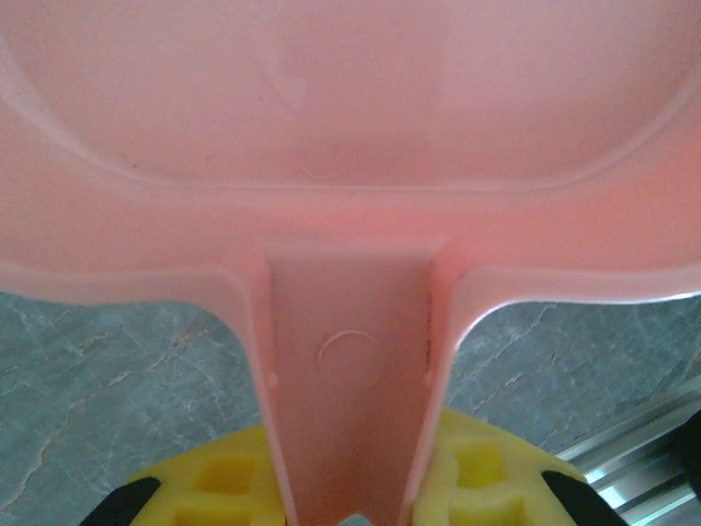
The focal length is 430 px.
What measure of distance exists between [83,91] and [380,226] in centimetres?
5.8

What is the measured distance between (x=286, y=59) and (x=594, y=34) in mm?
51

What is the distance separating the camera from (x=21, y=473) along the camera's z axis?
0.250 m

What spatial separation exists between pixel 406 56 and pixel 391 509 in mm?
75

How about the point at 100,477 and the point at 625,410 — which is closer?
the point at 100,477

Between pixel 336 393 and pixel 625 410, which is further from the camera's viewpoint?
pixel 625 410

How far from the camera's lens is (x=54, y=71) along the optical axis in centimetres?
7.5

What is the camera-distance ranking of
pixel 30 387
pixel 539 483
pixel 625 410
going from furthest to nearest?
pixel 625 410 > pixel 30 387 > pixel 539 483

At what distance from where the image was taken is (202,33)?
0.072m

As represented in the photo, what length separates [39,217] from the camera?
67 millimetres

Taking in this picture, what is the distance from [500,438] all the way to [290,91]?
0.069 metres

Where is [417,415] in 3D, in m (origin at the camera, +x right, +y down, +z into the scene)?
(0.011, 0.023, 0.064)

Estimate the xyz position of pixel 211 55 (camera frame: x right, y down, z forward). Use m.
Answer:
(-0.023, -0.036, 0.073)

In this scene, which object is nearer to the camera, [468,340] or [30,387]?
[30,387]

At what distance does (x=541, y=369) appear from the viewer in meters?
0.320

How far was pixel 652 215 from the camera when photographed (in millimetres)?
65

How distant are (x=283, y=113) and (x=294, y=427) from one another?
5.3 cm

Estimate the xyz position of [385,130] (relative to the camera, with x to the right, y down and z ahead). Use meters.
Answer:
(0.007, -0.024, 0.077)

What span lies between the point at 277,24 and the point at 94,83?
34 millimetres

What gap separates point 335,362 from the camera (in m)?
0.065

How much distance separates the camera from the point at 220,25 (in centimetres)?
7.2

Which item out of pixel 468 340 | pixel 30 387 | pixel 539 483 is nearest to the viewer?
pixel 539 483

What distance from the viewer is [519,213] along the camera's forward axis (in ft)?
0.233
